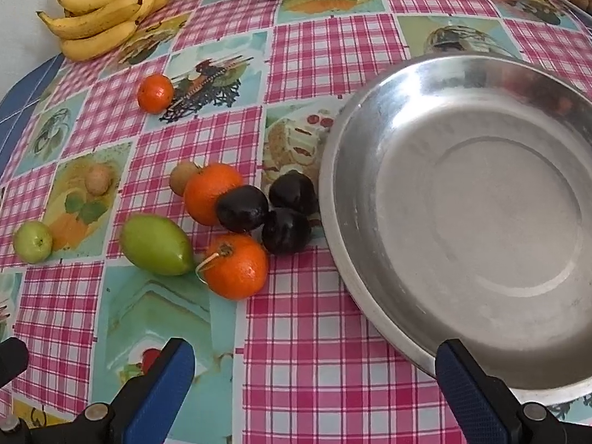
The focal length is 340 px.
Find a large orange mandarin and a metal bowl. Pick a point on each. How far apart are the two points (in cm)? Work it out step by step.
Large orange mandarin: pixel (215, 180), depth ≈ 19.2 cm
Metal bowl: pixel (489, 210), depth ≈ 19.0 cm
Gap in the image plane ≈ 17.0 cm
Depth gap = 19.2 - 19.0 = 0.2 cm
Total distance = √(gap in the image plane² + depth gap²) = √(17.0² + 0.2²) = 17.0 cm
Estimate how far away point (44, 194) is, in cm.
27.9
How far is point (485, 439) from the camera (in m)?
0.07
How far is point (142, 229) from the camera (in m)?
0.19
